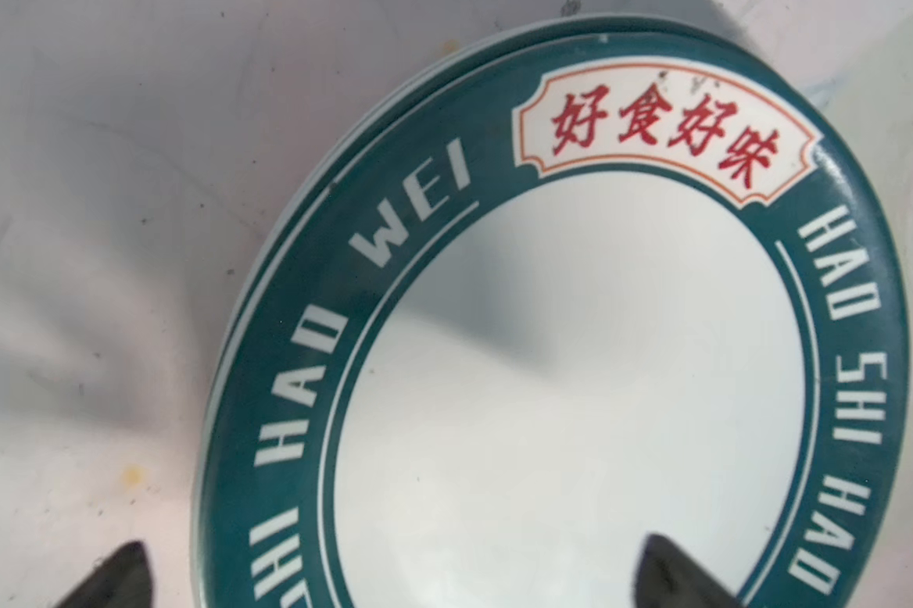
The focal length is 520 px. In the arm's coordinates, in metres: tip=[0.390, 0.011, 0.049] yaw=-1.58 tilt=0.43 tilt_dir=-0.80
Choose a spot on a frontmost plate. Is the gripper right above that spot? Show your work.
Frontmost plate: at (569, 342)
Where the gripper would land: (348, 479)
Offset right in the picture ≈ 0.060 m
Offset up in the picture ≈ 0.024 m
Picture right, in the arm's axes = (cos(yaw), sin(yaw)) = (cos(-1.58), sin(-1.58)) = (-0.009, -1.000)
Picture up, in the arm's axes = (-sin(yaw), cos(yaw)) = (1.000, -0.009)
Move = offset right · picture right + offset up · picture up = 0.060 · (-0.009, -1.000) + 0.024 · (1.000, -0.009) = (0.023, -0.060) m
Goal = tip + move = (0.390, 0.011) + (0.023, -0.060) = (0.413, -0.049) m
Length of the move = √(0.023² + (-0.060)²) = 0.064 m
Lined up (within 0.02 m)? 0.064 ≥ 0.02, so no
